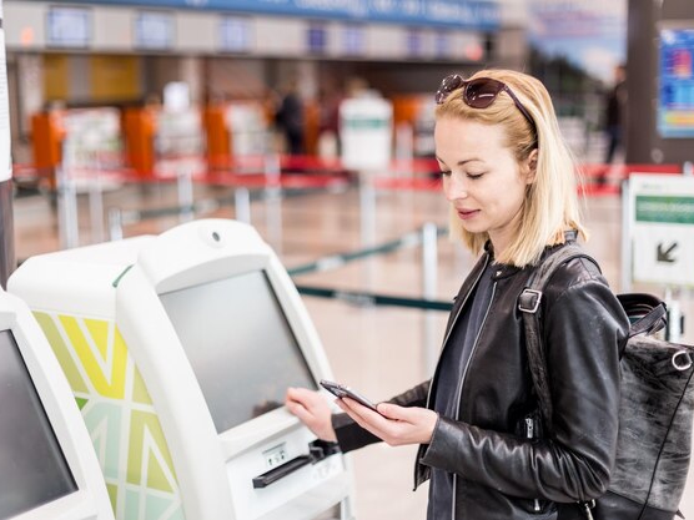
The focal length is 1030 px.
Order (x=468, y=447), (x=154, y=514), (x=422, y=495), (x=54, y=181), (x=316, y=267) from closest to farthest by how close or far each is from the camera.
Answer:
(x=468, y=447), (x=154, y=514), (x=422, y=495), (x=316, y=267), (x=54, y=181)

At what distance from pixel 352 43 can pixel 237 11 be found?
4.99 m

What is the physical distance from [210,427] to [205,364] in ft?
0.55

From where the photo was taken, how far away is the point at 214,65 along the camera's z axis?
2048cm

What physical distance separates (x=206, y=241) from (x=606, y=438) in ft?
3.11

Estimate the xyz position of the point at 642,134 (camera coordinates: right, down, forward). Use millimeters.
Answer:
(2576, -1100, 9004)

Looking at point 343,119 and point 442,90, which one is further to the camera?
point 343,119

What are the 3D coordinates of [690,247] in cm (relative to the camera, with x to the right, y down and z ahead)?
(145, -5, 434)

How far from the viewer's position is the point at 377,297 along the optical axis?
5190 millimetres

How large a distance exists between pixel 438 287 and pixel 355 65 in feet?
55.6

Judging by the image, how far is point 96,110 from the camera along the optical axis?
16.1 meters

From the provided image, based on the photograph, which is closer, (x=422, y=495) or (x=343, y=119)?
(x=422, y=495)

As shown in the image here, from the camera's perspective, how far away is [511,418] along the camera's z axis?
6.02 feet

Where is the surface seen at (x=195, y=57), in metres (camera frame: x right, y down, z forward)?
(-2.80, -3.73, 19.14)

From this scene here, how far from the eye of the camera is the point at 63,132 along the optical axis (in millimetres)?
14497

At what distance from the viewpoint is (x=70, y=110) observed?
50.0 ft

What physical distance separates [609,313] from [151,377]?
0.89 m

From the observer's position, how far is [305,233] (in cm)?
1247

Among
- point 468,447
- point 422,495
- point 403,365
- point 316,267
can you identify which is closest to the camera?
point 468,447

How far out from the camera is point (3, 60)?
8.77ft

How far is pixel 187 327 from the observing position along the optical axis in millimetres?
2193

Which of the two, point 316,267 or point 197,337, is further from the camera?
point 316,267

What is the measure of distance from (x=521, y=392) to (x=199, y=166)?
15048mm
